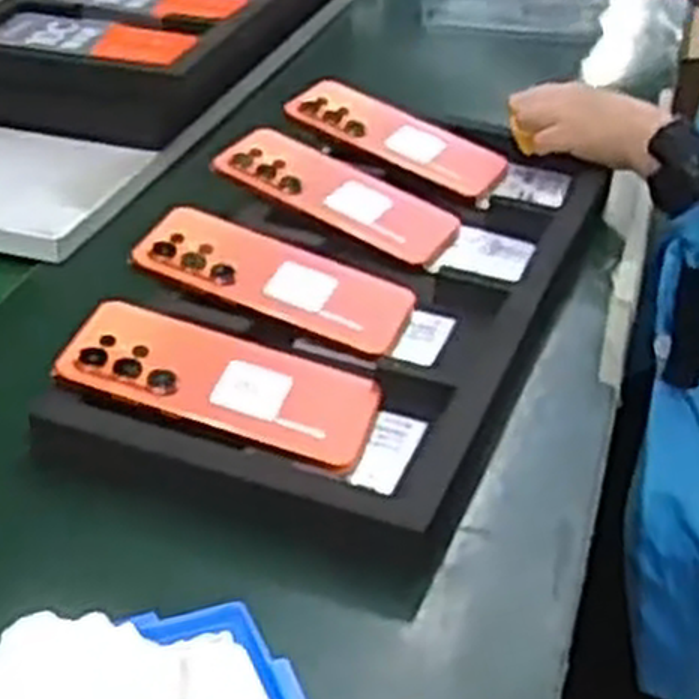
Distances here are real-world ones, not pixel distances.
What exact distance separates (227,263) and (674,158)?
31.1 cm

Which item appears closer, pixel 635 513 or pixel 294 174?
pixel 294 174

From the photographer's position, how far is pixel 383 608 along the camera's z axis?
59.2 centimetres

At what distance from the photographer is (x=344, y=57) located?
4.078ft

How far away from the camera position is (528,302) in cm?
72.5

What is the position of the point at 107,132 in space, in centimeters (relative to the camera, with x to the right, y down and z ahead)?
(-18.3, -16.4, 90.3)

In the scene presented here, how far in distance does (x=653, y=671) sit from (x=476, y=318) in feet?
1.501

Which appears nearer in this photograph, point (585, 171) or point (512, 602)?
point (512, 602)

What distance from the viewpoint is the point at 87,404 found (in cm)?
62.6

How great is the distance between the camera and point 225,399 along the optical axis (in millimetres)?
636

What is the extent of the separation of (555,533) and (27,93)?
54.0 centimetres

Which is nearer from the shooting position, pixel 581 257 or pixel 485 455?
pixel 485 455

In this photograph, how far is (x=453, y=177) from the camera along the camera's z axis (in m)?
0.872

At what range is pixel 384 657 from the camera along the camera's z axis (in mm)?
587

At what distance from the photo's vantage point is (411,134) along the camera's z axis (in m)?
0.904

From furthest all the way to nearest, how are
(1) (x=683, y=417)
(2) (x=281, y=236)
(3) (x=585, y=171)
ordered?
(1) (x=683, y=417) → (3) (x=585, y=171) → (2) (x=281, y=236)

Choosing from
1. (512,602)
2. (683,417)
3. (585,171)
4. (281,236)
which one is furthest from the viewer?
(683,417)

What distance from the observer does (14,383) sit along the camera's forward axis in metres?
0.635

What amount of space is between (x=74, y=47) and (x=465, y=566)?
1.785ft

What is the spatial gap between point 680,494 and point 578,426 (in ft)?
1.017

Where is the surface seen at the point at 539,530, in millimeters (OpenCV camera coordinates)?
(97, 92, 613)

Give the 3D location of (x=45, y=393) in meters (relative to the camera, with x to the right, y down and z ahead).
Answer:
(-0.160, 0.023, 0.627)

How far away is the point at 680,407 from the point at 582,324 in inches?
9.12
